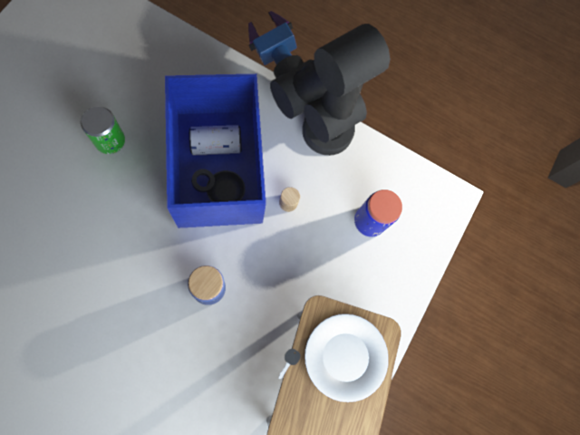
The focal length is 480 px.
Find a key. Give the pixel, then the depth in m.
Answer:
[290,360], 0.887 m

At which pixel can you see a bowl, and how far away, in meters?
(227, 188), 1.165 meters

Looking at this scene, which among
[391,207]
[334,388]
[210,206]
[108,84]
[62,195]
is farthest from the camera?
[108,84]

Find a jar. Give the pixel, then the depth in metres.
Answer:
(378, 213), 1.046 metres

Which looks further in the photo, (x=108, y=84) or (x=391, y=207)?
(x=108, y=84)

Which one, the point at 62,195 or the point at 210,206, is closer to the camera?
the point at 210,206

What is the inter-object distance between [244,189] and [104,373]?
0.51 metres

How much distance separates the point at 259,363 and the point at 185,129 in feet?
1.94

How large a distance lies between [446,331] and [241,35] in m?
1.46

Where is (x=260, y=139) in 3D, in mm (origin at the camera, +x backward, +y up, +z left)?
(-1030, 167, 63)

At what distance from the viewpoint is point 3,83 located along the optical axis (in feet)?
3.89

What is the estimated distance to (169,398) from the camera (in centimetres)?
103.8

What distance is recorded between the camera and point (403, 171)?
1228 millimetres

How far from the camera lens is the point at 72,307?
106.7cm

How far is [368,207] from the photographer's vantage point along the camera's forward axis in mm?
1057

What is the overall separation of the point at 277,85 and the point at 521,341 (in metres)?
1.39

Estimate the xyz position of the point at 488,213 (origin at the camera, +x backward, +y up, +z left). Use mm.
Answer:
(-1954, 17, -799)

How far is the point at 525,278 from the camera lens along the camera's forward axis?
189.7 centimetres

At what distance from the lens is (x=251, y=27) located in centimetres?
119.2

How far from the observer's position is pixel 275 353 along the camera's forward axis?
1.08 m
